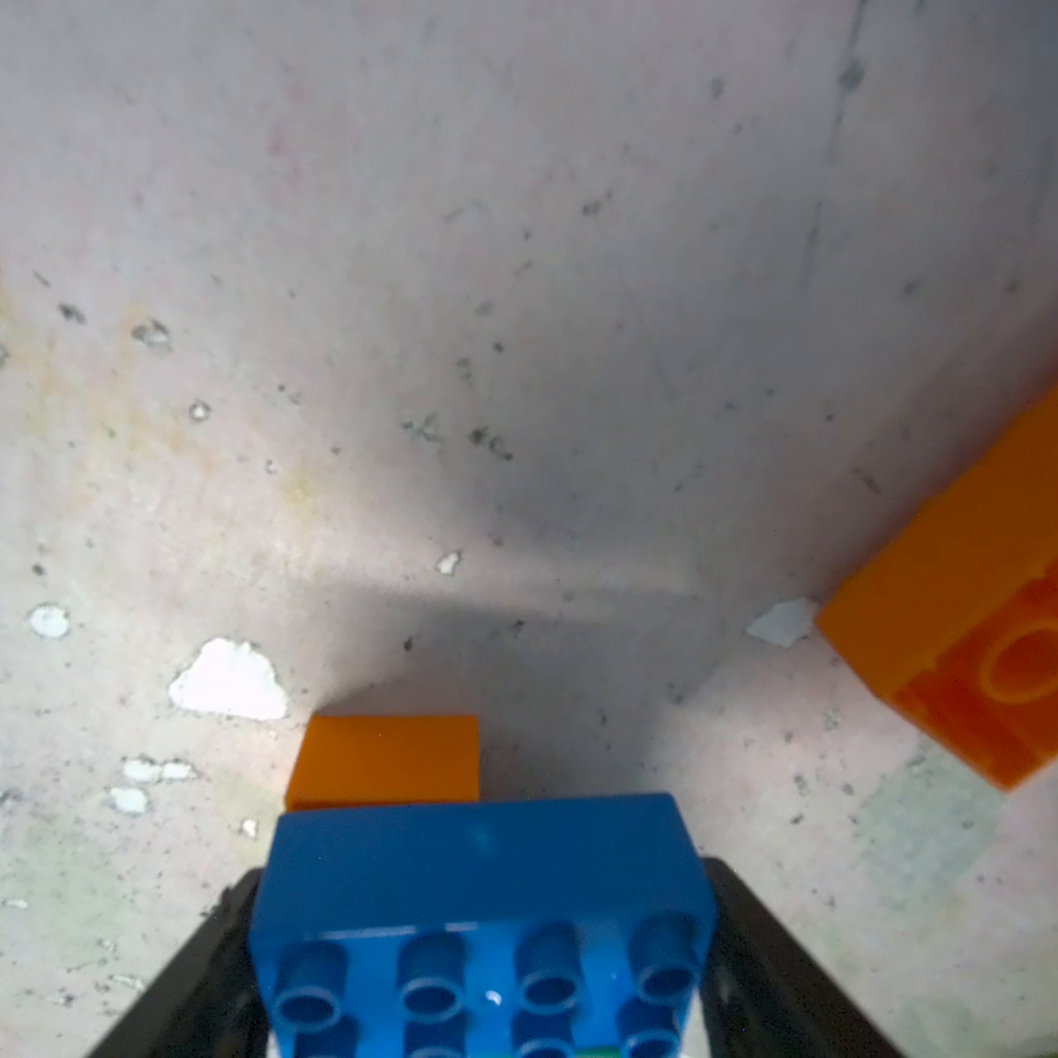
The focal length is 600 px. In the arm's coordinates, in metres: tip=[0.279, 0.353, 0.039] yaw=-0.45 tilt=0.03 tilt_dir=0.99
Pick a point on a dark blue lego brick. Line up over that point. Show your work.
Dark blue lego brick: pixel (452, 931)
Where the gripper would land: (473, 886)
Offset right in the image ≈ -0.003 m
Offset up in the image ≈ 0.011 m, after correcting for the viewing angle (in raw pixels, the point is below the landing spot)
Image right, in the arm's axes = (cos(yaw), sin(yaw)) = (cos(-0.45), sin(-0.45)) = (0.900, -0.435)
Image up, in the arm's axes = (-sin(yaw), cos(yaw)) = (0.435, 0.900)
Move = offset right × image right + offset up × image up = -0.003 × (0.900, -0.435) + 0.011 × (0.435, 0.900) = (0.002, 0.011) m
New position = tip + move = (0.279, 0.353) + (0.002, 0.011) = (0.281, 0.364) m
Distance to move = √(0.002² + 0.011²) = 0.011 m
Lined up already (within 0.02 m)? 0.011 < 0.02, so yes
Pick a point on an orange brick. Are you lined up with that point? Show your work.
Orange brick: pixel (364, 758)
Where the gripper would land: (473, 886)
Offset right in the image ≈ -0.019 m
Offset up in the image ≈ 0.010 m
Image right, in the arm's axes = (cos(yaw), sin(yaw)) = (cos(-0.45), sin(-0.45)) = (0.900, -0.435)
Image up, in the arm's axes = (-sin(yaw), cos(yaw)) = (0.435, 0.900)
Move = offset right × image right + offset up × image up = -0.019 × (0.900, -0.435) + 0.010 × (0.435, 0.900) = (-0.013, 0.017) m
New position = tip + move = (0.279, 0.353) + (-0.013, 0.017) = (0.266, 0.370) m
Distance to move = √((-0.013)² + 0.017²) = 0.021 m
Lined up (within 0.02 m)? 0.021 ≥ 0.02, so no
